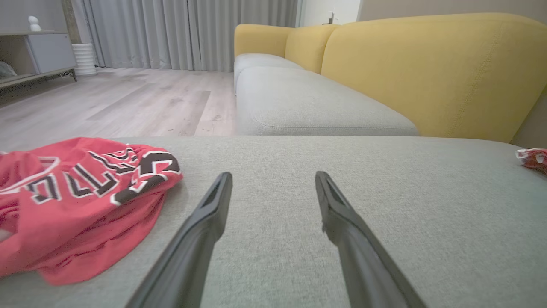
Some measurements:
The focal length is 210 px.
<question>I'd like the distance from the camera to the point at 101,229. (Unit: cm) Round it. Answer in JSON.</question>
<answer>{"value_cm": 16}</answer>
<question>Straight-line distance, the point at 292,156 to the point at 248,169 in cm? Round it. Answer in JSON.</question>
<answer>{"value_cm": 8}</answer>
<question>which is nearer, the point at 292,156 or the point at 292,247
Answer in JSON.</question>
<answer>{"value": "point at 292,247"}</answer>
